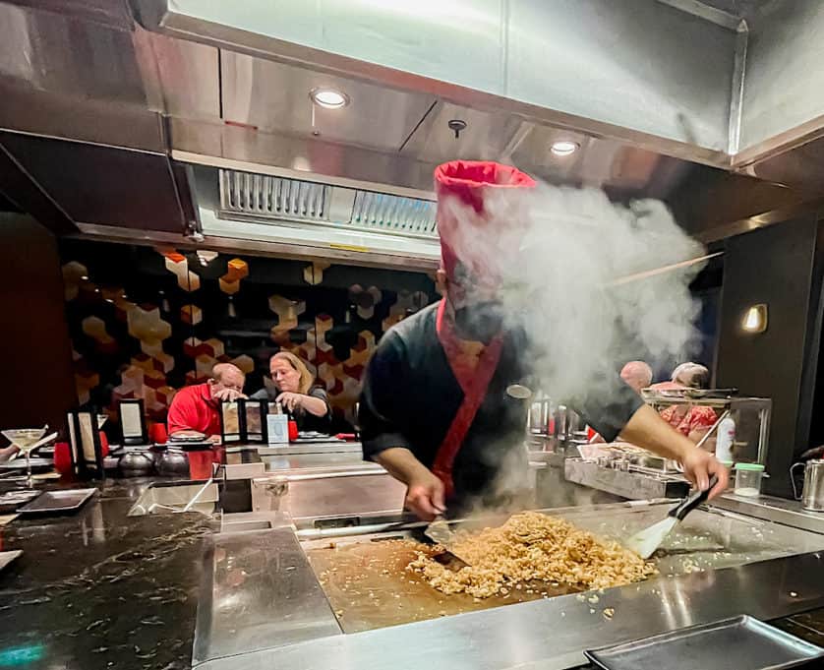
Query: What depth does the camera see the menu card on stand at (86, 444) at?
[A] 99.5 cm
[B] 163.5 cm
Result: B
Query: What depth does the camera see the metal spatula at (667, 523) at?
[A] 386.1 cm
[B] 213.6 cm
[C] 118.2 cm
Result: C
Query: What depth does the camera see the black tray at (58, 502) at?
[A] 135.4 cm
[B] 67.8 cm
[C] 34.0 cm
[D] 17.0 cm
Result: A
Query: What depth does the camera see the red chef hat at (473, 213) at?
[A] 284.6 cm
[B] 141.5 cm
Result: B
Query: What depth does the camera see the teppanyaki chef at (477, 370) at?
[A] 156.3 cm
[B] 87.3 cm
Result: A
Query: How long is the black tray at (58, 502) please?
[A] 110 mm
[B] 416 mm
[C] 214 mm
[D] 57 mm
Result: C
